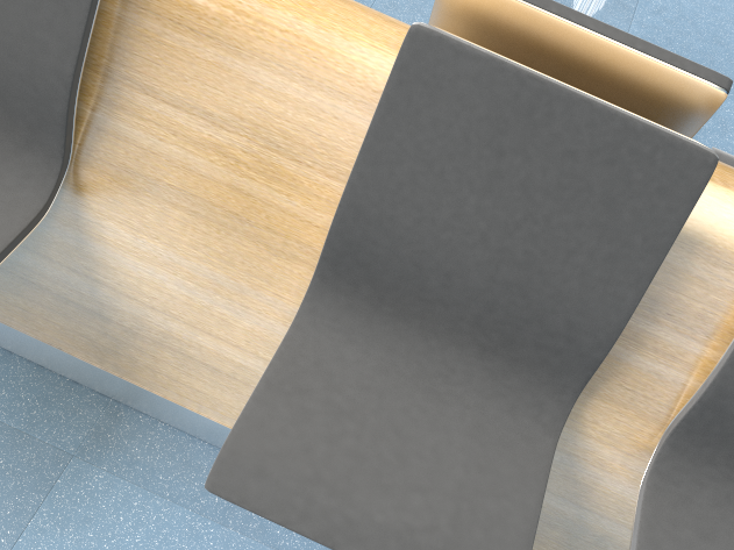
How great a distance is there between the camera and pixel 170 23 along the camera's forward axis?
5.43 ft

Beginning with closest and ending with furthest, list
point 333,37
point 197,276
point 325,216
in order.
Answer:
point 333,37 < point 325,216 < point 197,276

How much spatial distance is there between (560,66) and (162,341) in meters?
0.87

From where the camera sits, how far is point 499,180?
156 centimetres

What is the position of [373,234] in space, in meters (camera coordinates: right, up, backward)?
(0.01, 0.07, -1.65)

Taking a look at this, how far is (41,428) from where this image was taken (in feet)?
6.37

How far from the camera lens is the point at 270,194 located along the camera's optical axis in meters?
1.74

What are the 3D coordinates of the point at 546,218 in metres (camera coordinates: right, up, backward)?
(0.27, 0.09, -1.57)

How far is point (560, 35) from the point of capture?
5.42ft

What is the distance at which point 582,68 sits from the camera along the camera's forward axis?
5.59 ft

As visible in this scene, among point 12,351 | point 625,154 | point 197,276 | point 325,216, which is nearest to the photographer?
point 625,154

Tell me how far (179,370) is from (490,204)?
2.35 feet

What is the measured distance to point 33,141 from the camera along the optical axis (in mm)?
1763

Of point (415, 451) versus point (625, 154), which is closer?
point (625, 154)

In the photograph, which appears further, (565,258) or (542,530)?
(542,530)

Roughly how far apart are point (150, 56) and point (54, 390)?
2.31 feet

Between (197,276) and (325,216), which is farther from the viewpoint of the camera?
(197,276)

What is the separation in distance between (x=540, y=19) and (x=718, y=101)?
0.31m

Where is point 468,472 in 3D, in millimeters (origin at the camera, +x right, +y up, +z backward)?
(161, -314, -1640)

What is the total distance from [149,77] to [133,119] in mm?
84

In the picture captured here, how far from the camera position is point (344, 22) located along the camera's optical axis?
64.5 inches

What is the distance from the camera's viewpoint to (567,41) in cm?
166

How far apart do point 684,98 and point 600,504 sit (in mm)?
730
